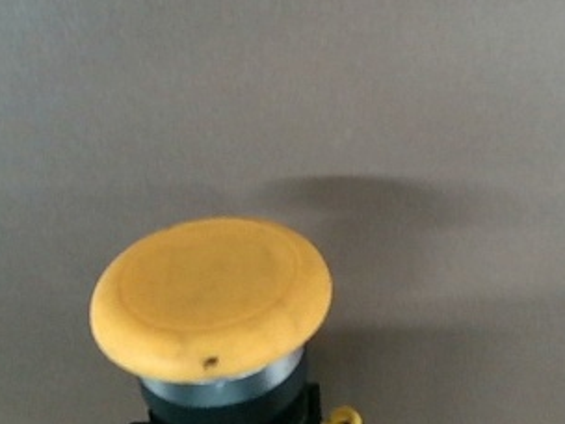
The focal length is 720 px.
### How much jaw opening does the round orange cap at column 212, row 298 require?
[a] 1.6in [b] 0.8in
a

